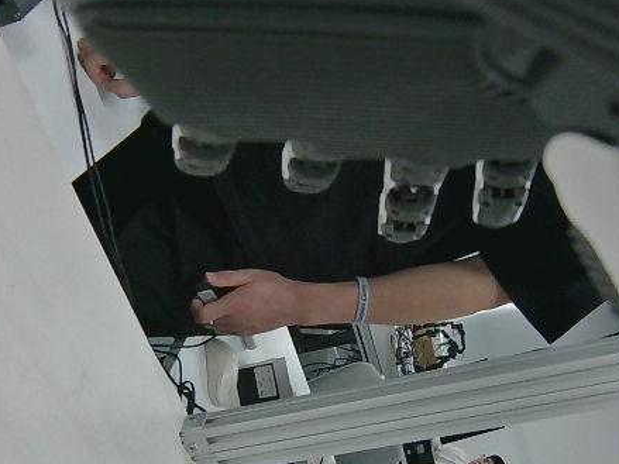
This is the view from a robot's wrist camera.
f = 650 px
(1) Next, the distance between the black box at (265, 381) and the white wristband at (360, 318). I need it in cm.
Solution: 26.9
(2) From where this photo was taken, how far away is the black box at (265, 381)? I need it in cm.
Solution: 111.6
